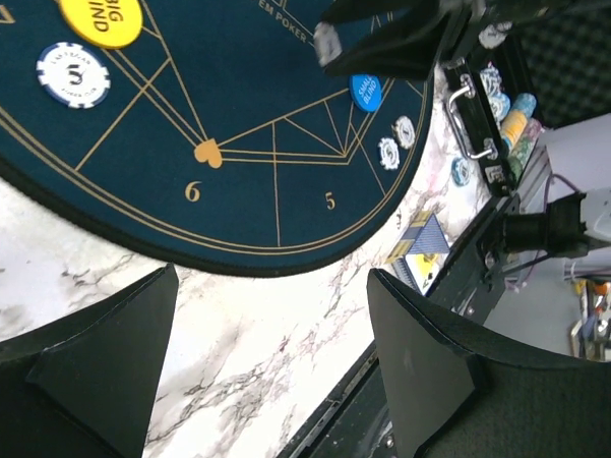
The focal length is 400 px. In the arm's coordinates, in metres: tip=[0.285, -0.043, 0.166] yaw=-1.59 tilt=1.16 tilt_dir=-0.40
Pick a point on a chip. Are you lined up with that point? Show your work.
Chip: pixel (72, 74)
Going straight down, the gripper lands at: (132, 282)
Offset right in the picture ≈ -0.047 m
Offset up in the picture ≈ 0.125 m
Picture right, in the arm's axes = (cos(yaw), sin(yaw)) = (cos(-1.59), sin(-1.59)) = (-0.019, -1.000)
Picture up, in the arm's axes = (-sin(yaw), cos(yaw)) = (1.000, -0.019)
Move = offset right × picture right + offset up × picture up = -0.047 × (-0.019, -1.000) + 0.125 × (1.000, -0.019) = (0.126, 0.045) m
Target = tip + move = (0.285, -0.043) + (0.126, 0.045) = (0.411, 0.002) m
Distance to move = √(0.126² + 0.045²) = 0.134 m
Lined up (within 0.02 m)? 0.134 ≥ 0.02, so no
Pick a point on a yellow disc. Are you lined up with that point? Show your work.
Yellow disc: pixel (101, 8)
Going straight down, the gripper lands at: (132, 282)
Offset right in the picture ≈ -0.035 m
Offset up in the picture ≈ 0.174 m
Picture right, in the arm's axes = (cos(yaw), sin(yaw)) = (cos(-1.59), sin(-1.59)) = (-0.019, -1.000)
Picture up, in the arm's axes = (-sin(yaw), cos(yaw)) = (1.000, -0.019)
Move = offset right × picture right + offset up × picture up = -0.035 × (-0.019, -1.000) + 0.174 × (1.000, -0.019) = (0.175, 0.032) m
Target = tip + move = (0.285, -0.043) + (0.175, 0.032) = (0.460, -0.011) m
Distance to move = √(0.175² + 0.032²) = 0.178 m
Lined up (within 0.02 m)? 0.178 ≥ 0.02, so no
